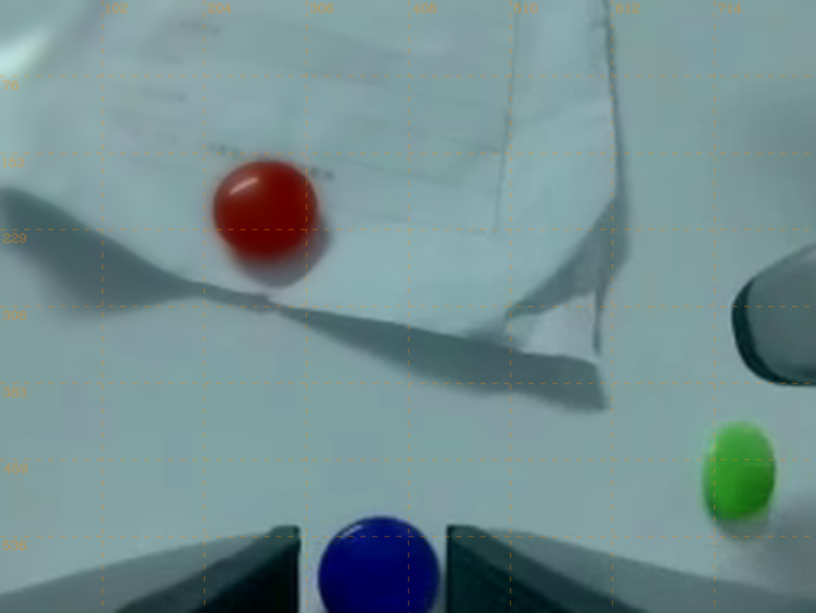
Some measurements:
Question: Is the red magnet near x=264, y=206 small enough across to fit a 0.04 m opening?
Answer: yes

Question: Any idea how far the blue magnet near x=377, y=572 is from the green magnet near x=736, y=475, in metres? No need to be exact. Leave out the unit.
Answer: 0.11

